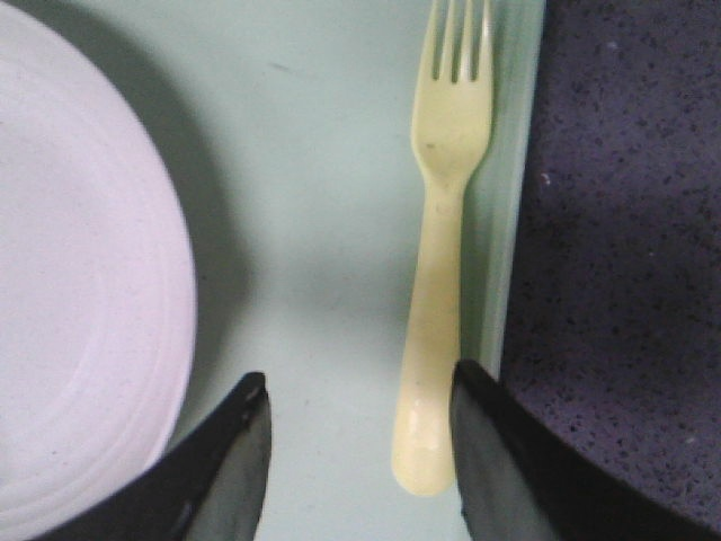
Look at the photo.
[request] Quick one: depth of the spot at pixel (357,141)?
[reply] about 18.8 centimetres
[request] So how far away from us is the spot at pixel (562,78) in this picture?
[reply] about 18.4 centimetres
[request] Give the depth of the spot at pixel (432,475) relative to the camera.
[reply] about 18.5 centimetres
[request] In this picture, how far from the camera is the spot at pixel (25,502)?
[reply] about 19.1 centimetres
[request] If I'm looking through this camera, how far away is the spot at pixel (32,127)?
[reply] about 19.1 centimetres
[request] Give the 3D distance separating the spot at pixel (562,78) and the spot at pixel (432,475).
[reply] about 13.8 centimetres
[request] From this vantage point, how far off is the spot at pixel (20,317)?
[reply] about 19.5 centimetres
